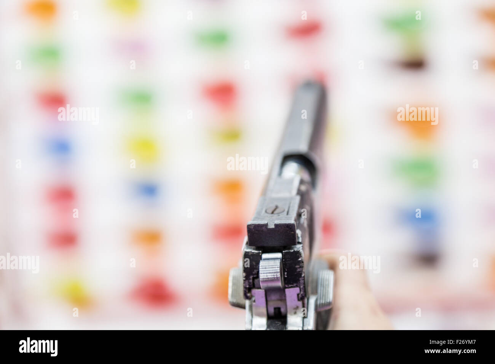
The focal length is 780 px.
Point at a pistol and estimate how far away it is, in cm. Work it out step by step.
Pixel: (288, 231)
Opposite edges: (274, 328), (310, 80)
Size in the image = sqrt((310 - 274)**2 + (328 - 80)**2) = 251 px
Real size ~ 11.0 cm
Depth = focal length * real size / size in the image = 780 * 11.0 / 251 = 34.2 cm
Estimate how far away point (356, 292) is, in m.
0.41
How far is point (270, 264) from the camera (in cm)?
32.5
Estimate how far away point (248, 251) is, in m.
0.33
